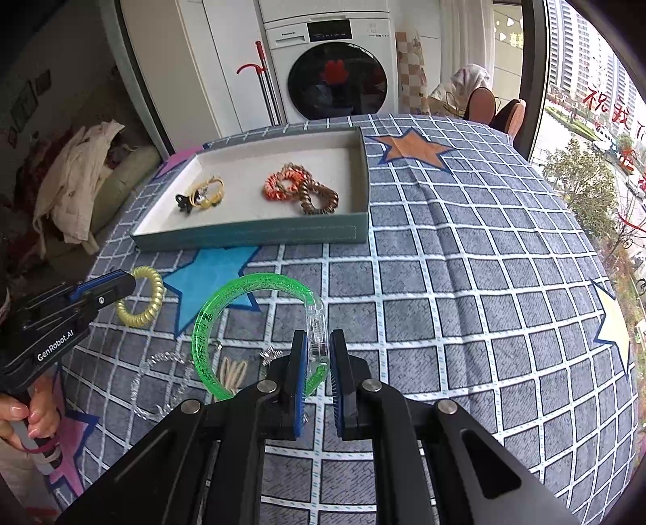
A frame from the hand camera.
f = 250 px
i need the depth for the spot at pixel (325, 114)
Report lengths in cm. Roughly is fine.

Approximately 109 cm

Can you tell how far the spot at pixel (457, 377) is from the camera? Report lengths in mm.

Approximately 144 mm

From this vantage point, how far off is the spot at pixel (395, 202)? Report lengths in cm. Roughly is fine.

Approximately 26 cm

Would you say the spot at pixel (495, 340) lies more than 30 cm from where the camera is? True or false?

False

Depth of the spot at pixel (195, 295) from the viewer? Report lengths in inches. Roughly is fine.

Approximately 9 in

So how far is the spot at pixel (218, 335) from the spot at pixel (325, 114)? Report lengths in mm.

Approximately 1270 mm

